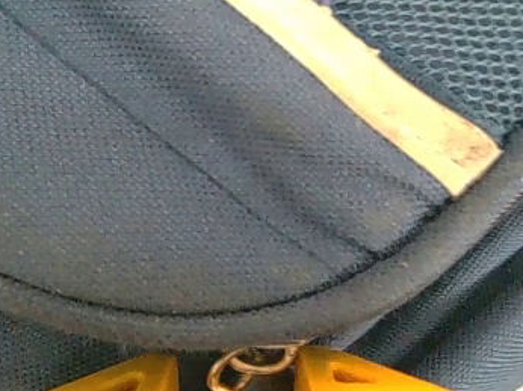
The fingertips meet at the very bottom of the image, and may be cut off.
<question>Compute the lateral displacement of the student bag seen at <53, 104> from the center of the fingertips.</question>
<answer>Left by 0.8 inches</answer>
